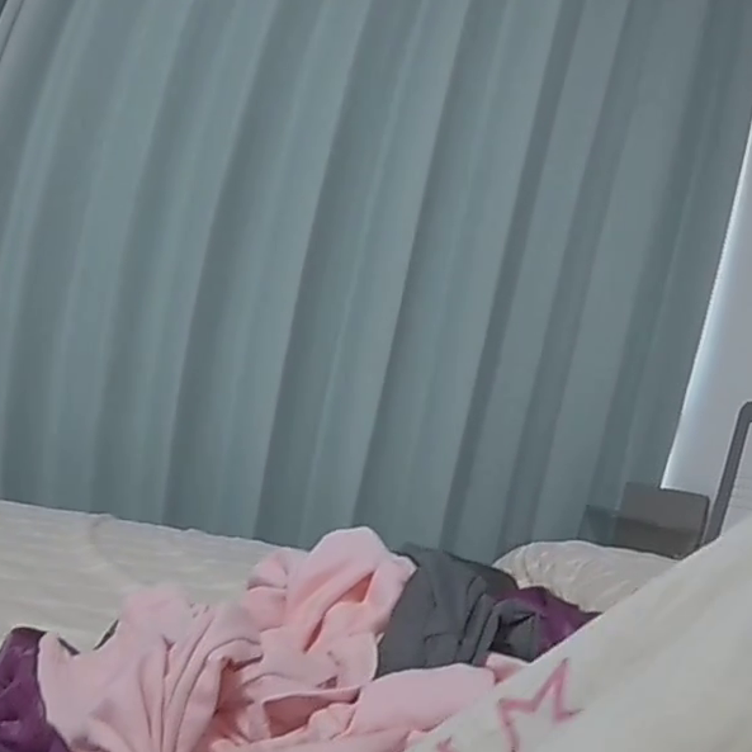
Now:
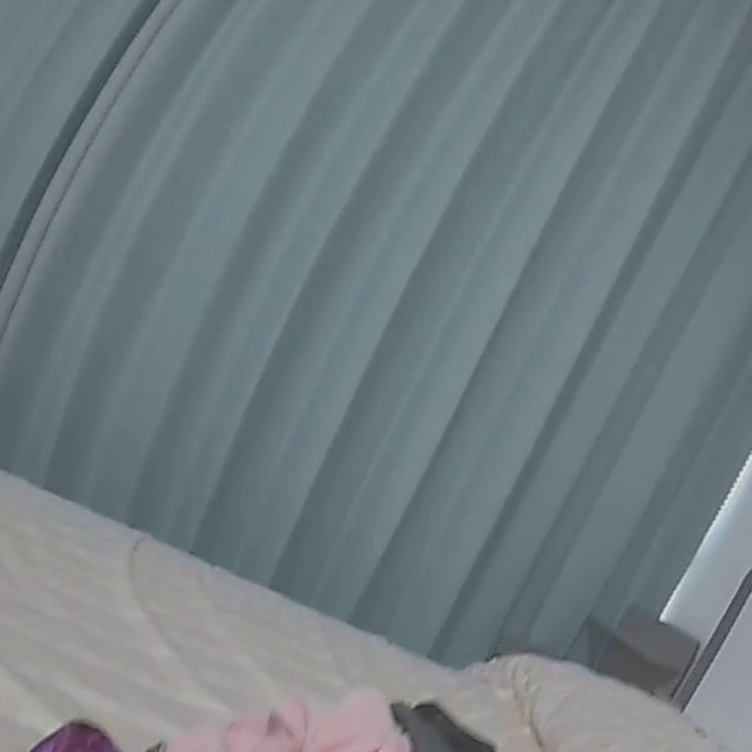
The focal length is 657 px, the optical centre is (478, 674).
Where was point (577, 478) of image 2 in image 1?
[539, 368]
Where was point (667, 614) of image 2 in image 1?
[668, 480]
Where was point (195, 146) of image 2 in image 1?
[70, 138]
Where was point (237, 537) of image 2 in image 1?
[207, 510]
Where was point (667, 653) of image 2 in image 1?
[679, 516]
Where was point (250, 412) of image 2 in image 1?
[189, 381]
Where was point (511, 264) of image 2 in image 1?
[416, 167]
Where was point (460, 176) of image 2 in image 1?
[342, 96]
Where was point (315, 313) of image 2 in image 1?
[229, 266]
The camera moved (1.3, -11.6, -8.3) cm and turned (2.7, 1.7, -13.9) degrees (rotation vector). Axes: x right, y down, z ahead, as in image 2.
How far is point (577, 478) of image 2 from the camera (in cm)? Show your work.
Same point in image 1: (539, 368)
Lens distortion: too large to triangulate
Depth by eye ≈ 156.3 cm
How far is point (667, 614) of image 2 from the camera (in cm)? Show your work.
Same point in image 1: (668, 480)
Lens distortion: too large to triangulate
Depth by eye ≈ 166.4 cm
